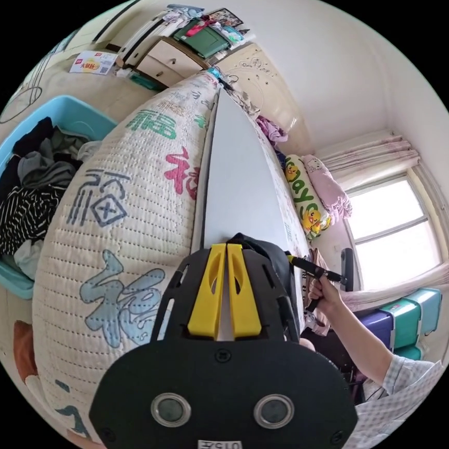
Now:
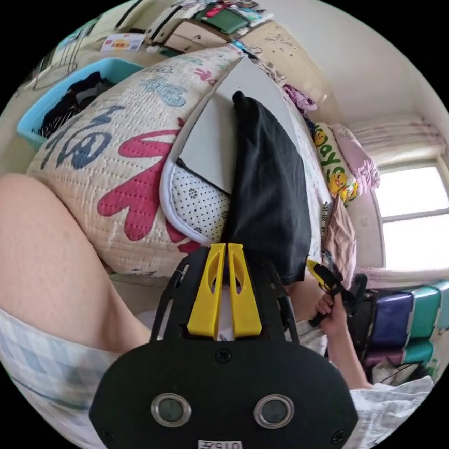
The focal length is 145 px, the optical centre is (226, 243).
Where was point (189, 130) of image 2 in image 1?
hidden
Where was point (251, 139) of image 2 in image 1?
hidden
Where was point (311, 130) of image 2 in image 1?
[282, 163]
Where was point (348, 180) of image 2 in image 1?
[321, 216]
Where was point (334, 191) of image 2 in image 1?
[308, 227]
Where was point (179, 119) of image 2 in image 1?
hidden
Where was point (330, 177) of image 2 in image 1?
[304, 214]
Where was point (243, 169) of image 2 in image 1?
hidden
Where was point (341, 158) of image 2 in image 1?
[313, 193]
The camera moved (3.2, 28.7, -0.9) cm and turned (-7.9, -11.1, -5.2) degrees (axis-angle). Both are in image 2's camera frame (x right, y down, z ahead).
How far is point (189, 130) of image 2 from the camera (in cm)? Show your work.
Same point in image 1: hidden, so can't triangulate
Depth ≈ 16.6 cm
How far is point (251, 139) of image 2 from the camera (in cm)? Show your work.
Same point in image 1: hidden, so can't triangulate
Depth ≈ 20.9 cm
